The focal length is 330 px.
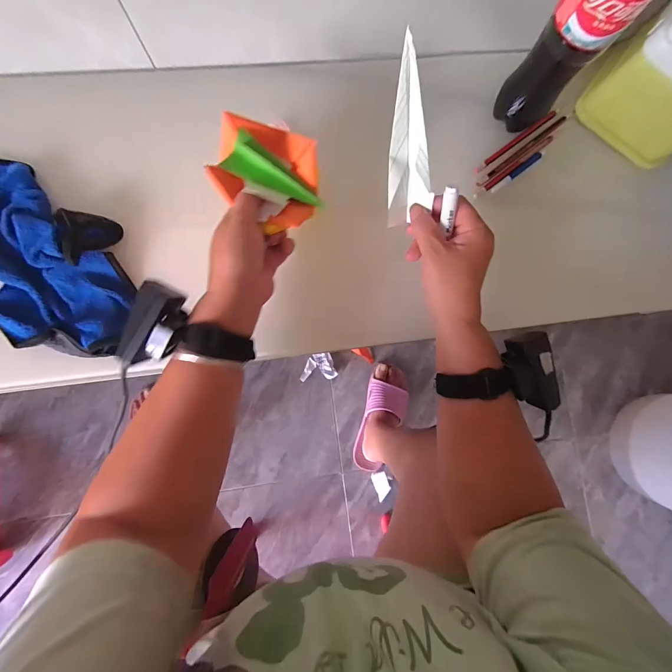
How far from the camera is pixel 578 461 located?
2.733ft

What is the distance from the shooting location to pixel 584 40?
28.2cm

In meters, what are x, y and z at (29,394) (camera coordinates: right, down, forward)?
(-0.715, 0.137, 0.765)

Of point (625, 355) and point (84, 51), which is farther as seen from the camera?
point (625, 355)

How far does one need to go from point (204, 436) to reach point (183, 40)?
0.410 metres

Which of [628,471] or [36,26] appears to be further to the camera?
[628,471]

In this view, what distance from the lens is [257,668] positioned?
0.221 metres

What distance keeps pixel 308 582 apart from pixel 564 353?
845mm

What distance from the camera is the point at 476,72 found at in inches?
16.00

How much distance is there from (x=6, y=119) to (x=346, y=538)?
0.913m

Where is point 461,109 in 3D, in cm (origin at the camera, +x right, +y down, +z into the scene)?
(16.5, -29.8, 43.1)

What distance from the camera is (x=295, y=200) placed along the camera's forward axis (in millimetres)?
313

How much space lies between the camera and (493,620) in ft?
0.820

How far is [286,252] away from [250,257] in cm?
6.1

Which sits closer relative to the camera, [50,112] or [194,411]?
[194,411]

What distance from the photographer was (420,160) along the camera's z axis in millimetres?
287

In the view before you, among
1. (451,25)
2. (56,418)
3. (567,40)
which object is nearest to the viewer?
(567,40)

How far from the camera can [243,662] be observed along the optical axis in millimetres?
226

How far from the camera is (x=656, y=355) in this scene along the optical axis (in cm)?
83.7

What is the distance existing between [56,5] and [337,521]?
3.074ft

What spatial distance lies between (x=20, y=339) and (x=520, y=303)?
66.6 cm

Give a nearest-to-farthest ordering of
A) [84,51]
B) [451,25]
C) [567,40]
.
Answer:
1. [567,40]
2. [84,51]
3. [451,25]

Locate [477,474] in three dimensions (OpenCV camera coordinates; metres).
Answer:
(0.136, 0.134, 0.316)
